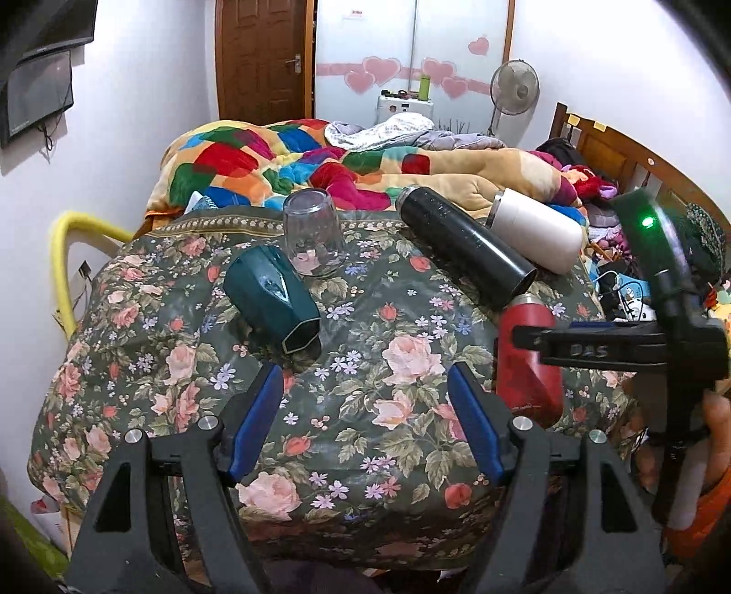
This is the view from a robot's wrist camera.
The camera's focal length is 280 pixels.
If a flashlight at the white cup at pixel (535,229) were aimed straight at the teal cup at pixel (274,297), which way across the photo would its beam point, left or right?
Left.
First claim: the white cup at pixel (535,229) is not nearer the camera than the red cup at pixel (526,361). Second claim: the red cup at pixel (526,361) is not nearer the camera than the white cup at pixel (535,229). Which is mistaken, the second claim or the first claim?
The second claim.
To push the white cup at pixel (535,229) aside, should the gripper travel along the left or right part of the frame?
Right.
In a depth visualization where nearer surfaces are drawn brighter, which would appear brighter, the red cup at pixel (526,361) or the white cup at pixel (535,229)?
The red cup.
